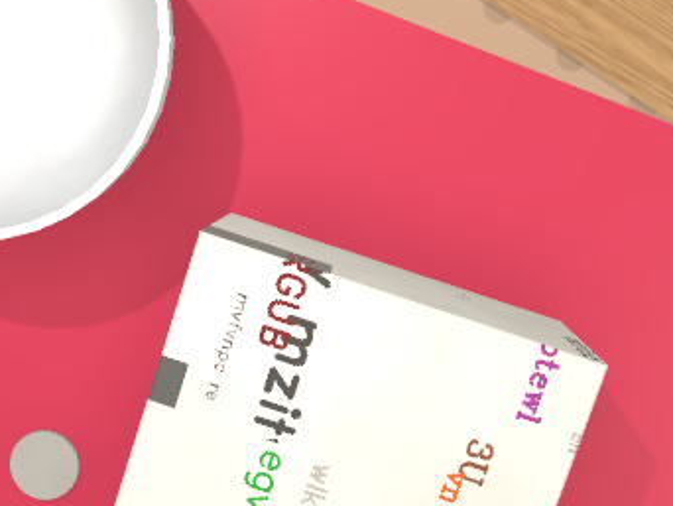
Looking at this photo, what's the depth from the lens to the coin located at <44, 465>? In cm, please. The camera is 30.6 cm from the coin located at <44, 465>.
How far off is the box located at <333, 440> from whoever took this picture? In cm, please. Its depth is about 24.2 cm.
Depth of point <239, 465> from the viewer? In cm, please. It's roughly 24.4 cm from the lens.
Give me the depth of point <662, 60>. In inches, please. 44.0 in, roughly.
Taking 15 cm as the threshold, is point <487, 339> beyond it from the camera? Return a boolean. true
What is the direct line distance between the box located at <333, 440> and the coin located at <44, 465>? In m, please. Roughly 0.125 m.
